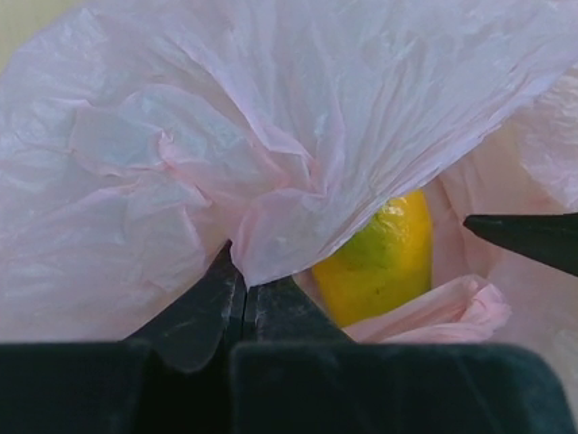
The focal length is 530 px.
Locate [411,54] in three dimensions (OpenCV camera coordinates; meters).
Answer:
(0.039, -0.051, 0.166)

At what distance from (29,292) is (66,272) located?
0.059 feet

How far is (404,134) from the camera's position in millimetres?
156

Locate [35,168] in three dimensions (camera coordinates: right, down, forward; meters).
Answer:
(-0.101, -0.019, 0.206)

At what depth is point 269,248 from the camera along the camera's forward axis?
0.424 ft

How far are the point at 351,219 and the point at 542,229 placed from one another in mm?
106

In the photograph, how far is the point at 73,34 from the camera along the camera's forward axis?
222 mm

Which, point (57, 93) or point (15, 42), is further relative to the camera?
point (15, 42)

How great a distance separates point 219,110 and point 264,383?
145mm

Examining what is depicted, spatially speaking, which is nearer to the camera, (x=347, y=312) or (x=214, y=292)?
(x=214, y=292)

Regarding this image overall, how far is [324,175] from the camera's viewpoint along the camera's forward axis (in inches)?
5.81

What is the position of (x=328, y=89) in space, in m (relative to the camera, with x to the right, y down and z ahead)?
(0.012, -0.039, 0.159)

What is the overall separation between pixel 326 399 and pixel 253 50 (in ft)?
0.509

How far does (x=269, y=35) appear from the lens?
173 mm

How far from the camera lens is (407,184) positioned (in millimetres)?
152

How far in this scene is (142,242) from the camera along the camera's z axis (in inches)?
6.88

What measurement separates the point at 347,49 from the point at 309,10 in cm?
2.1

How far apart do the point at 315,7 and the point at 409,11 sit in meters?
0.031

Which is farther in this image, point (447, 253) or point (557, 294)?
point (447, 253)

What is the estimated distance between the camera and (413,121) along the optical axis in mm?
158

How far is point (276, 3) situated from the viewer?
178 millimetres

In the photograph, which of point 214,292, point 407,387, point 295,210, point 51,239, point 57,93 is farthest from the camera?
point 57,93

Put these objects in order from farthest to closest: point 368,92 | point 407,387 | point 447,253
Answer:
1. point 447,253
2. point 368,92
3. point 407,387
